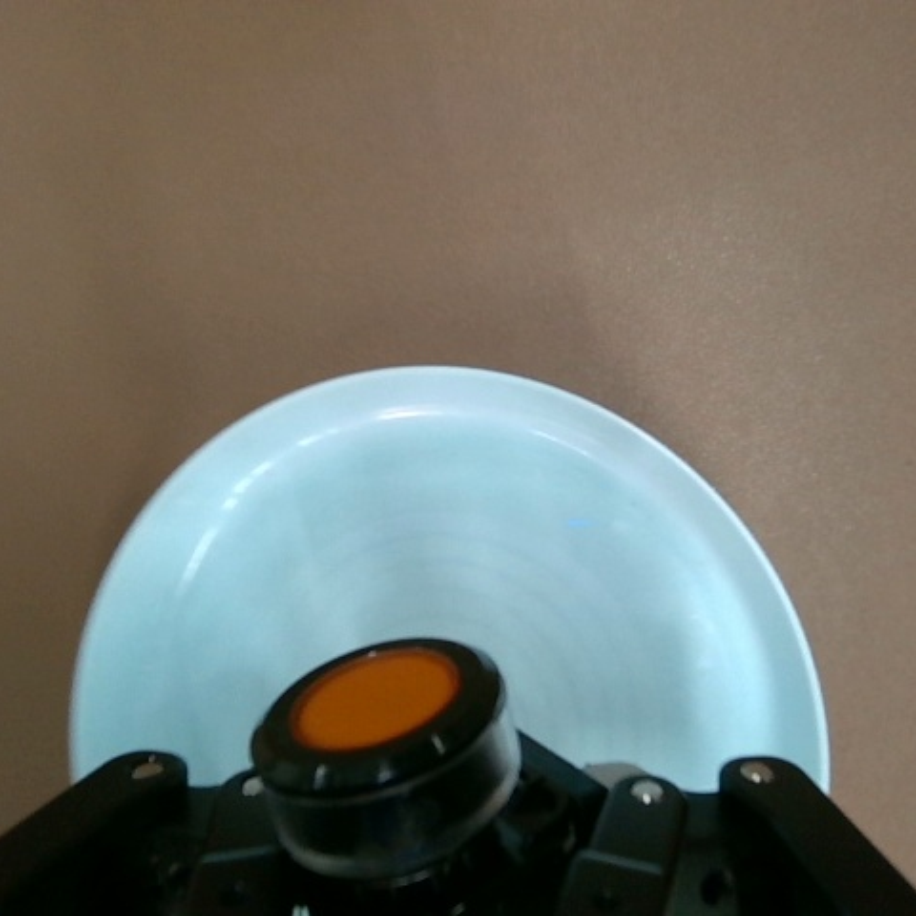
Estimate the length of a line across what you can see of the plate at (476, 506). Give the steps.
True size ~ 16.4 cm
Edges: (105, 572), (777, 580)
Apparent size = sqrt((777 - 105)**2 + (580 - 572)**2) = 672 px
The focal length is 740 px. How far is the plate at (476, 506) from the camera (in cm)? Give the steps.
Distance = focal length * true size / apparent size = 740 * 16.4 / 672 = 18.1 cm
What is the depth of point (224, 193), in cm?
20.5
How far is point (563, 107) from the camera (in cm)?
19.4
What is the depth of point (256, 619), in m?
0.195
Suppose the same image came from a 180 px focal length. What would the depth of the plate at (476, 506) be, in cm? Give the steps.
Distance = focal length * true size / apparent size = 180 * 16.4 / 672 = 4.4 cm
